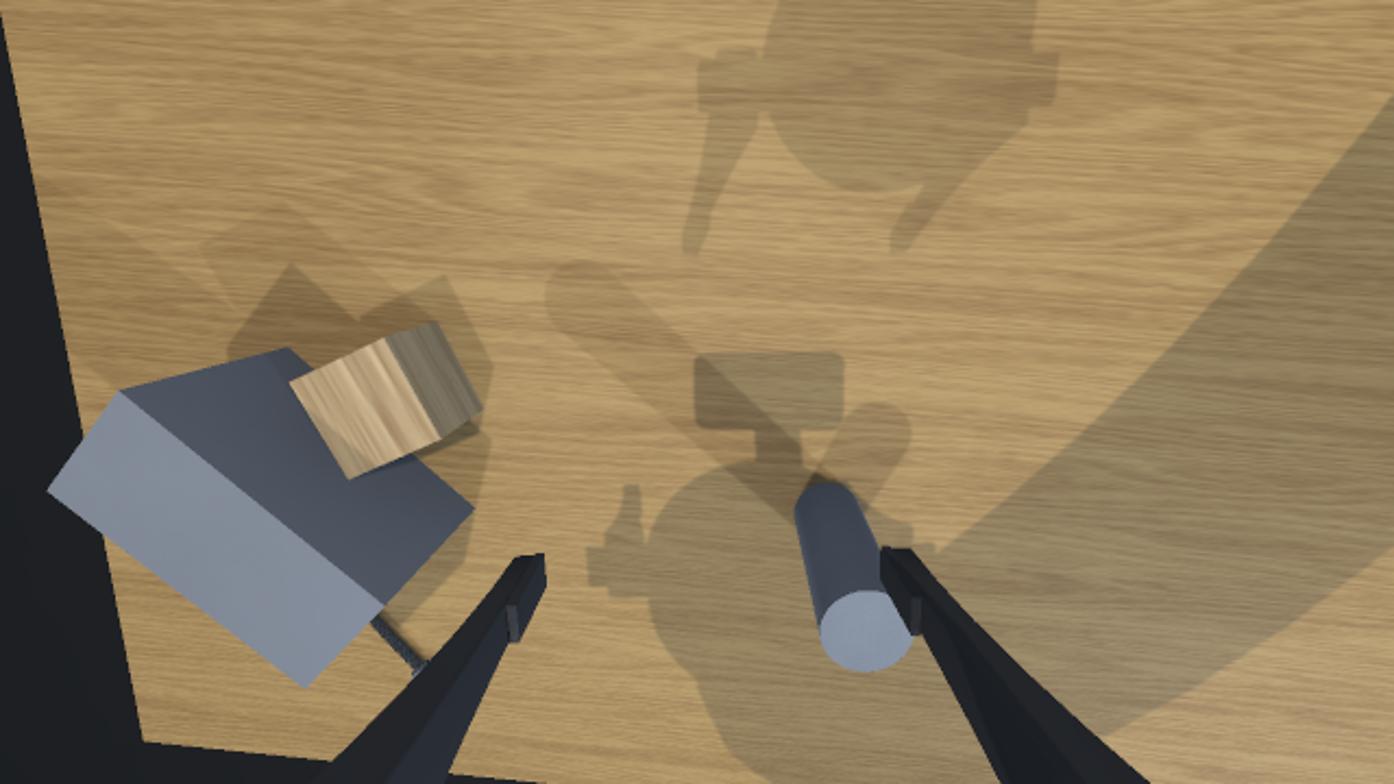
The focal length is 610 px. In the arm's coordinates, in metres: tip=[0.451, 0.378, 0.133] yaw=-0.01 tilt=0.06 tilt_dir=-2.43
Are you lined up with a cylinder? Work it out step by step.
Cylinder: pixel (848, 582)
Spot straight below the gripper: (722, 399)
Error right in the image ≈ 0.043 m
Error up in the image ≈ -0.042 m
Image right, in the arm's axes = (cos(yaw), sin(yaw)) = (cos(-0.01), sin(-0.01)) = (1.000, -0.010)
Image up, in the arm's axes = (-sin(yaw), cos(yaw)) = (0.010, 1.000)
Move = error right × image right + error up × image up = 0.043 × (1.000, -0.010) + (-0.042) × (0.010, 1.000) = (0.043, -0.042) m
Target = tip + move = (0.451, 0.378) + (0.043, -0.042) = (0.494, 0.336) m
Distance to move = √(0.043² + (-0.042)²) = 0.060 m
Lined up (within 0.02 m)? 0.060 ≥ 0.02, so no
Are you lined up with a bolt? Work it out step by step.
Bolt: pixel (397, 645)
Spot straight below the gripper: (722, 399)
Error right in the image ≈ -0.167 m
Error up in the image ≈ -0.126 m
Image right, in the arm's axes = (cos(yaw), sin(yaw)) = (cos(-0.01), sin(-0.01)) = (1.000, -0.010)
Image up, in the arm's axes = (-sin(yaw), cos(yaw)) = (0.010, 1.000)
Move = error right × image right + error up × image up = -0.167 × (1.000, -0.010) + (-0.126) × (0.010, 1.000) = (-0.168, -0.124) m
Target = tip + move = (0.451, 0.378) + (-0.168, -0.124) = (0.283, 0.254) m
Distance to move = √((-0.168)² + (-0.124)²) = 0.209 m
Lined up (within 0.02 m)? 0.209 ≥ 0.02, so no
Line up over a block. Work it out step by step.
Block: pixel (388, 397)
Spot straight below the gripper: (722, 399)
Error right in the image ≈ -0.128 m
Error up in the image ≈ 0.015 m
Image right, in the arm's axes = (cos(yaw), sin(yaw)) = (cos(-0.01), sin(-0.01)) = (1.000, -0.010)
Image up, in the arm's axes = (-sin(yaw), cos(yaw)) = (0.010, 1.000)
Move = error right × image right + error up × image up = -0.128 × (1.000, -0.010) + 0.015 × (0.010, 1.000) = (-0.128, 0.016) m
Target = tip + move = (0.451, 0.378) + (-0.128, 0.016) = (0.323, 0.394) m
Distance to move = √((-0.128)² + 0.016²) = 0.129 m
Lined up to begin with (within 0.02 m)? 0.129 ≥ 0.02, so no
